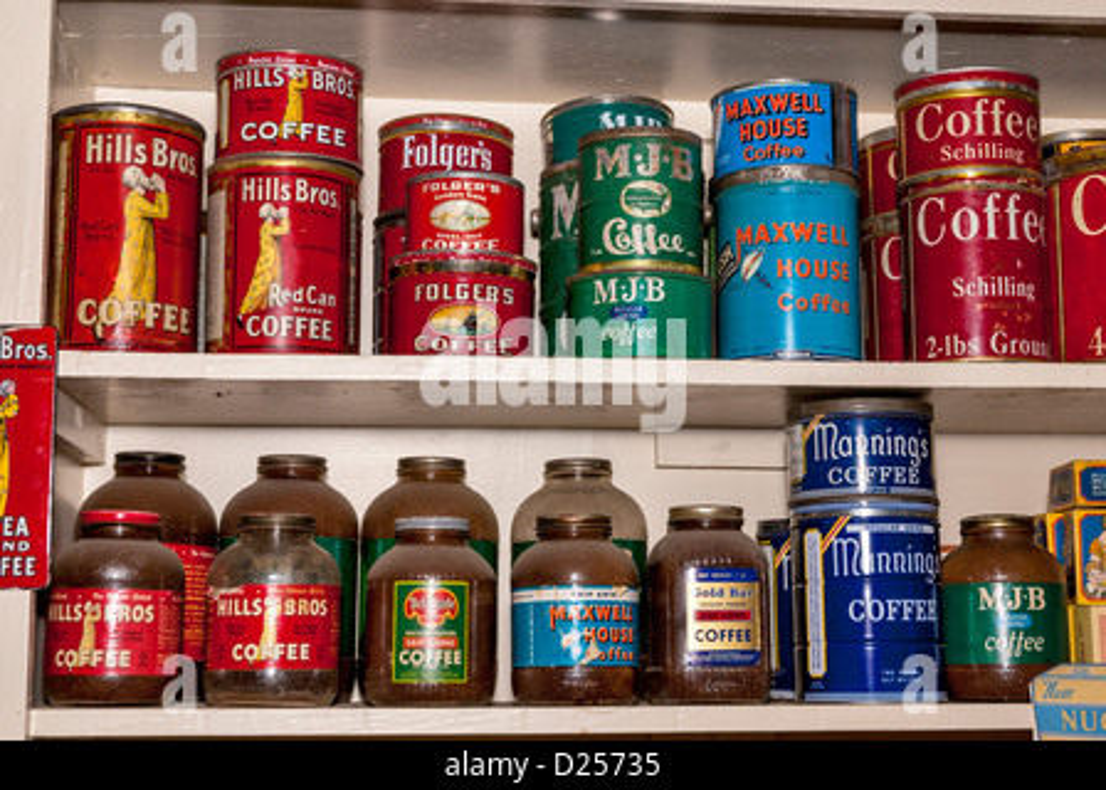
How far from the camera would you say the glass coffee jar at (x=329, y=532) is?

1.9 m

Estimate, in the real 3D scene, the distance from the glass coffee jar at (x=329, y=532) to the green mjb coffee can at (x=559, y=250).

0.3 m

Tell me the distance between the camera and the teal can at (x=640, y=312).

1.9 m

